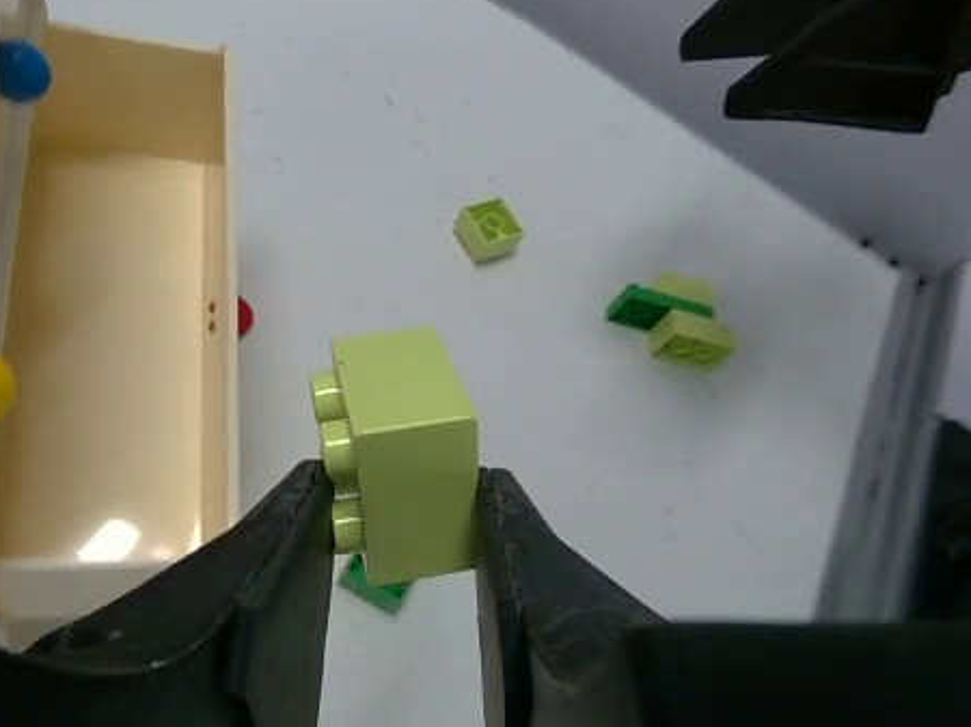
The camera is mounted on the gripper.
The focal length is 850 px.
Horizontal direction for moving the open drawer at <119, 296> to the yellow-green lego at <402, 451>? (left/right)
right
Does sliding the open drawer at <119, 296> across to the yellow-green lego at <402, 451> bring it closer to the camera or take it farther from the camera?
closer
Is the width of the yellow-green lego at <402, 451> greater than 1.4 cm? (yes/no)
yes
with the yellow-green lego at <402, 451> as reference, is the open drawer at <119, 296> up or down in the image
up
